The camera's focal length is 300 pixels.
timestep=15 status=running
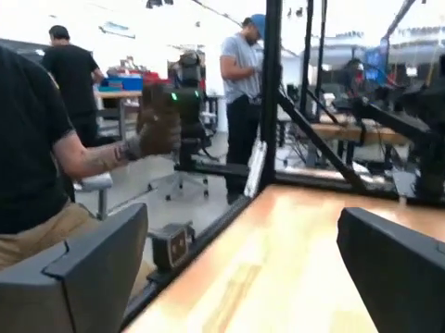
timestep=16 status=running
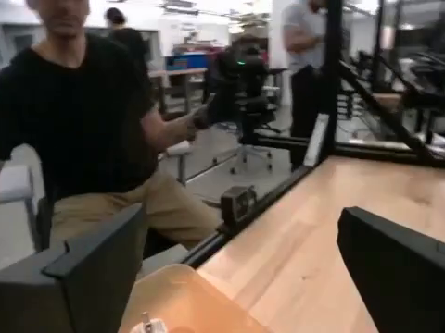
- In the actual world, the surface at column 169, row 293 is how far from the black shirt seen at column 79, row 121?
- 49.6 centimeters
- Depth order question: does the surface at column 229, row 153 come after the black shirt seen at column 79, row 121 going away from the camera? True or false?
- true
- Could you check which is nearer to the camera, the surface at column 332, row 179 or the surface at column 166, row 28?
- the surface at column 332, row 179
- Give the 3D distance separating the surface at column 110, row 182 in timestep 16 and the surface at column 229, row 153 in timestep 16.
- 297.4 centimeters
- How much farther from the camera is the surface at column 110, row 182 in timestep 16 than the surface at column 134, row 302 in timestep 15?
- 38.5 centimeters
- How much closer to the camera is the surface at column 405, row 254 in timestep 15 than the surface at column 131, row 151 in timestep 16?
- 67.2 centimeters
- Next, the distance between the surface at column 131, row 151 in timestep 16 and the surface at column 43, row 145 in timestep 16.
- 19.5 centimeters
